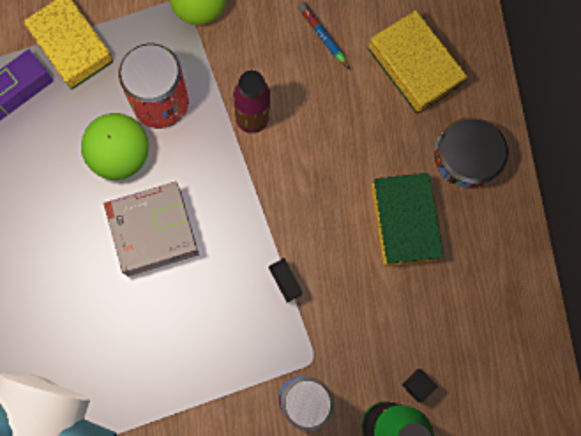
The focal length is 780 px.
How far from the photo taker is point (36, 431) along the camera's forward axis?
0.64 meters

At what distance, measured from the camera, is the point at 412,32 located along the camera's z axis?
3.276ft

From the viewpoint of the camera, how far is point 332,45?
101.4 cm

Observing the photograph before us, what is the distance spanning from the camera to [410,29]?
999 mm

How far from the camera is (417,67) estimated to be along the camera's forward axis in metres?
0.99

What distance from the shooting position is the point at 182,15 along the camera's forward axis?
38.51 inches

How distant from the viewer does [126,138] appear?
914mm

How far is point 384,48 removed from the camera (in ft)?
3.26

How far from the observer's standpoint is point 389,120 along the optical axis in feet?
3.31
